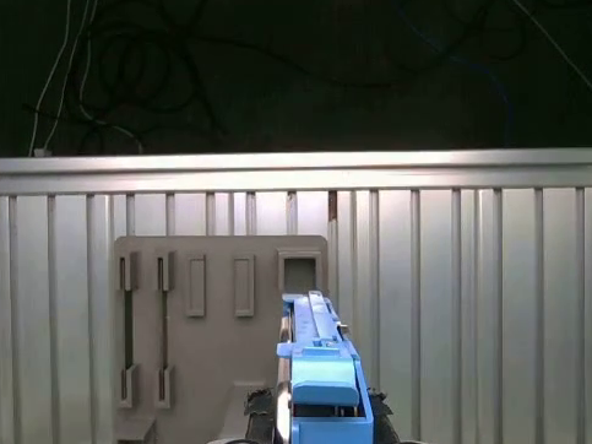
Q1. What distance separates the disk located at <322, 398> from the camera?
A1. Around 12.9 cm

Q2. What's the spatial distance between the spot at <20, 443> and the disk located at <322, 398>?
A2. Around 47.9 cm

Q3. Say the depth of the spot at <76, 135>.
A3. Around 131.8 cm

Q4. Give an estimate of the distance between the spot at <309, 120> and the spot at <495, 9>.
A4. Around 56.9 cm

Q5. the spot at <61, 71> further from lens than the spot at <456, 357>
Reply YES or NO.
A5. YES

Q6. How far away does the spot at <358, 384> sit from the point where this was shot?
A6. Around 13.8 cm

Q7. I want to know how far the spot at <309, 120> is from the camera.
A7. Around 129.6 cm

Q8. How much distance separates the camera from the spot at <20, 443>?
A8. Around 47.0 cm

